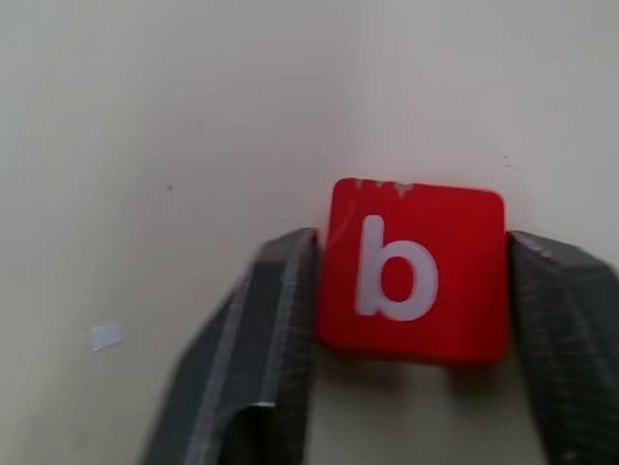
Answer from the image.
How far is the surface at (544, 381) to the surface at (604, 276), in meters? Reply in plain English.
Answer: Going straight from the surface at (544, 381) to the surface at (604, 276) covers 0.018 m.
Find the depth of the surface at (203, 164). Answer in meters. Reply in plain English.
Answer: The picture puts the surface at (203, 164) at a depth of 0.114 m.
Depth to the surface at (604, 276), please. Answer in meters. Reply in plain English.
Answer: From where the picture was taken, the surface at (604, 276) is about 0.075 m away.
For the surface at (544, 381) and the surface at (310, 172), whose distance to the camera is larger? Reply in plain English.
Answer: Of the surface at (544, 381) and the surface at (310, 172), the one sitting further away is the surface at (310, 172).
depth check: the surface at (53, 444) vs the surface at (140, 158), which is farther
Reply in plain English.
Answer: Given the surface at (53, 444) and the surface at (140, 158), the farther one from the lens is the surface at (140, 158).
